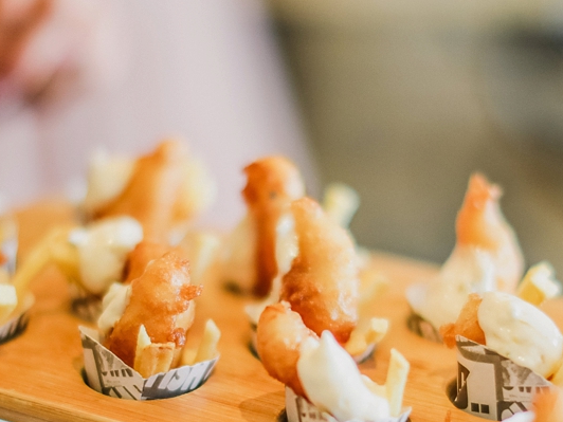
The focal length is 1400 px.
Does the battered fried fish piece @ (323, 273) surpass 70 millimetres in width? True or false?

false

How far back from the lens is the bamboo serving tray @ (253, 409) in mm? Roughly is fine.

511 millimetres

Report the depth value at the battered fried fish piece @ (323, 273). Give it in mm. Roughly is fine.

527 millimetres

